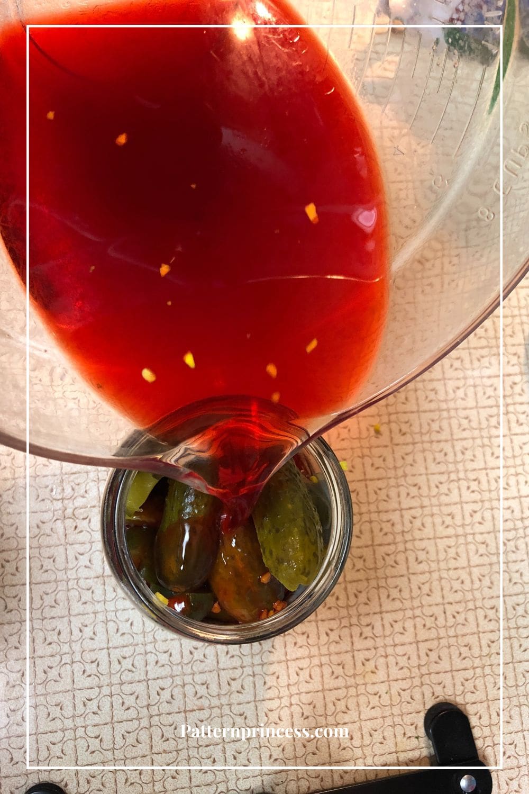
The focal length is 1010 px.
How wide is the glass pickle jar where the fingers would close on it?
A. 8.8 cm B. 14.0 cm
A. 8.8 cm
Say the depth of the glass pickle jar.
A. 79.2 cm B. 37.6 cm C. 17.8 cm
B. 37.6 cm
